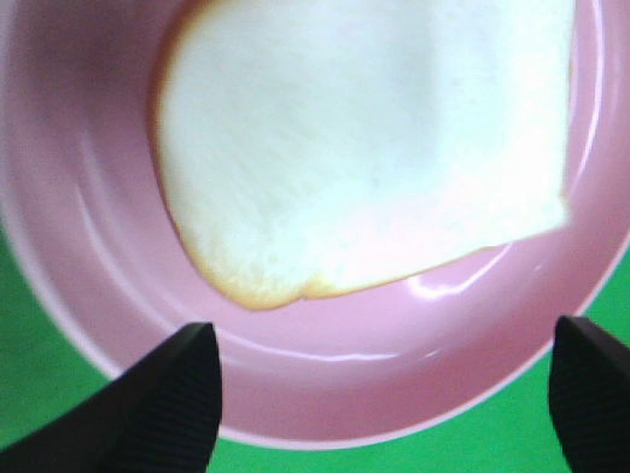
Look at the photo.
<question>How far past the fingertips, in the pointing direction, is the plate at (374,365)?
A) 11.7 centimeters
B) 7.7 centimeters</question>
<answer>B</answer>
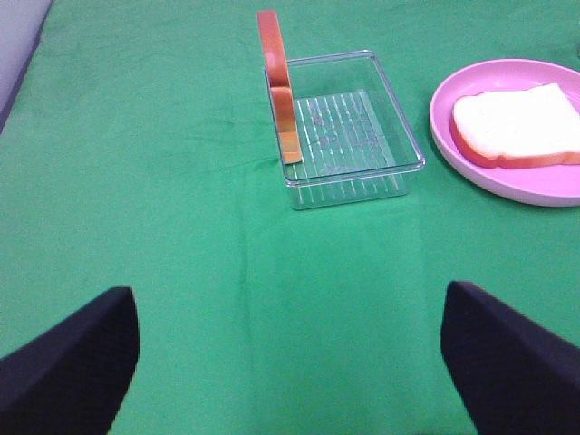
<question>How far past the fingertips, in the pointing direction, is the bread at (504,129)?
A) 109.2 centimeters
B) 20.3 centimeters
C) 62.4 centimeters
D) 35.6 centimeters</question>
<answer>D</answer>
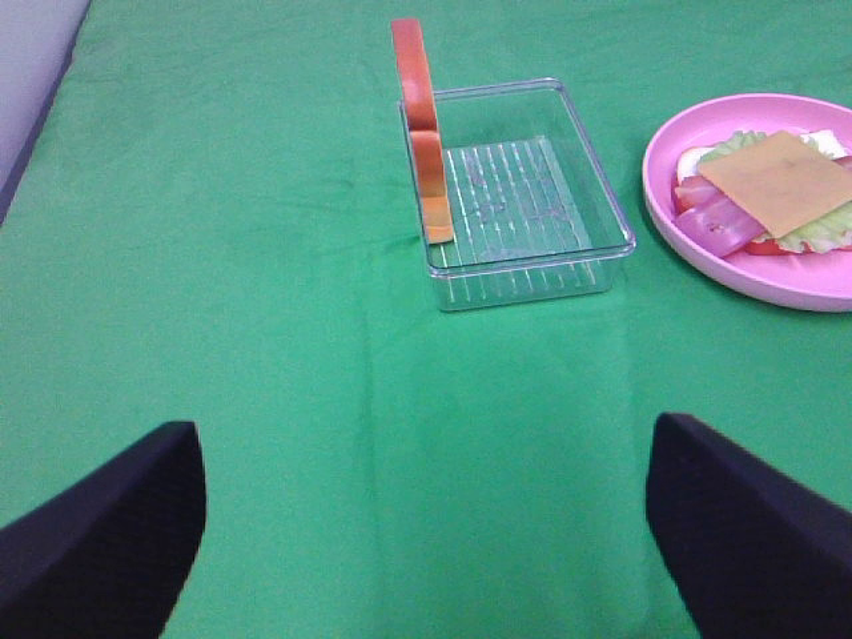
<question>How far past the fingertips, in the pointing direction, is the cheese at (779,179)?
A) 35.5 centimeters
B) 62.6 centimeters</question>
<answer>A</answer>
